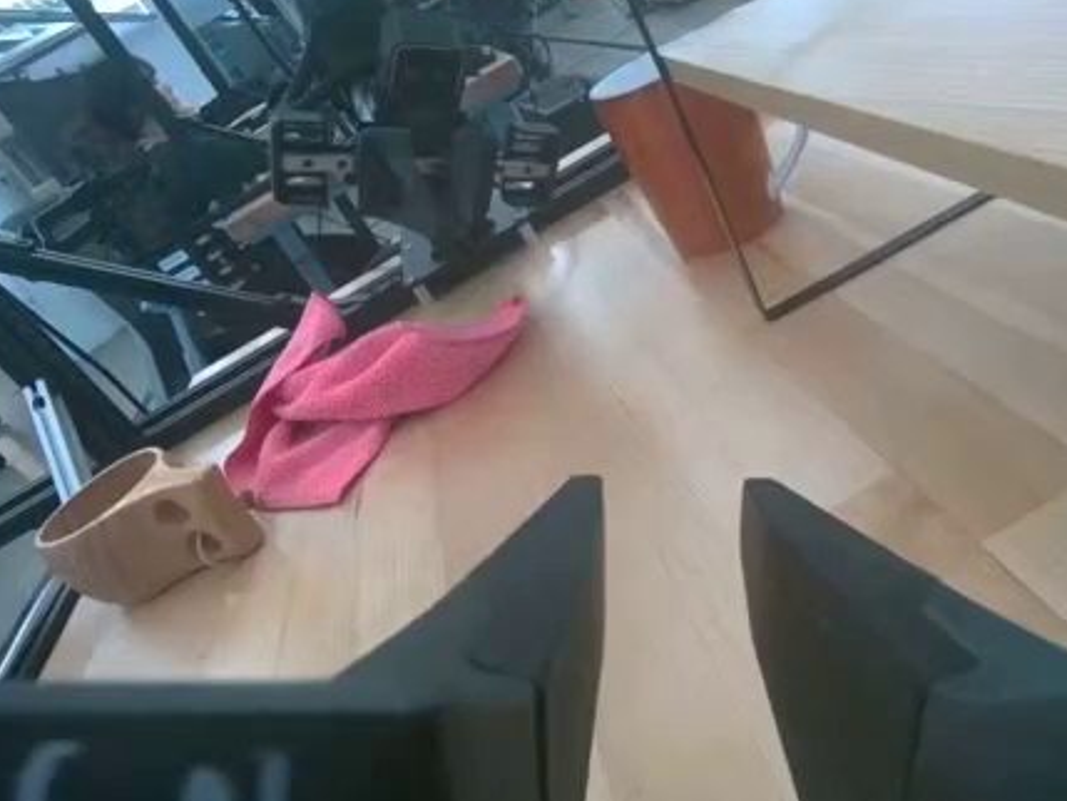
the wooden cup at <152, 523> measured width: 12.1 cm.
